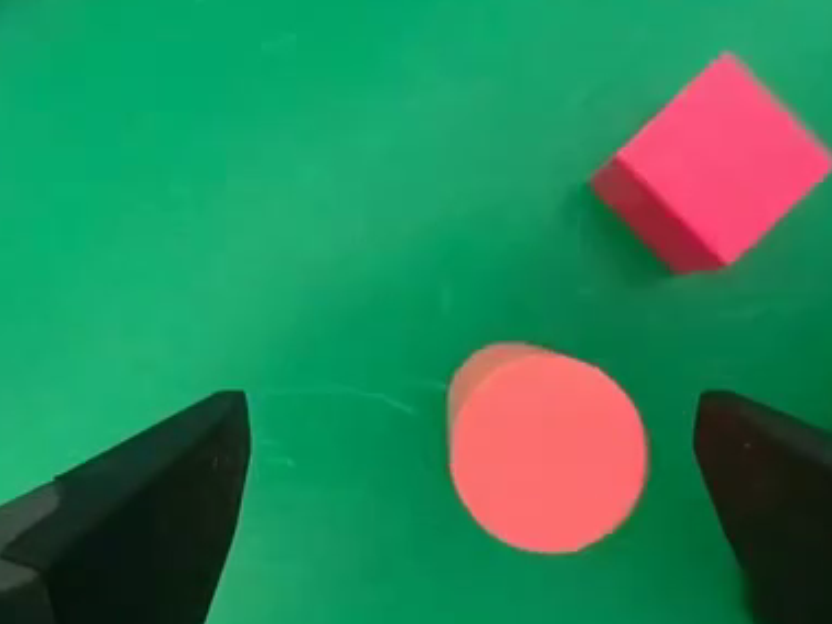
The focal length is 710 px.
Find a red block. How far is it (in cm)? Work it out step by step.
Location: (725, 161)
Edges: (658, 117), (769, 228)
Size in the image = sqrt((769 - 658)**2 + (228 - 117)**2) = 157 px
Real size ~ 3.0 cm
Depth = focal length * real size / size in the image = 710 * 3.0 / 157 = 13.6 cm
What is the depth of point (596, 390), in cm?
13.0
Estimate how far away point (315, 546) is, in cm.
18.0
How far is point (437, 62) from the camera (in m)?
0.177
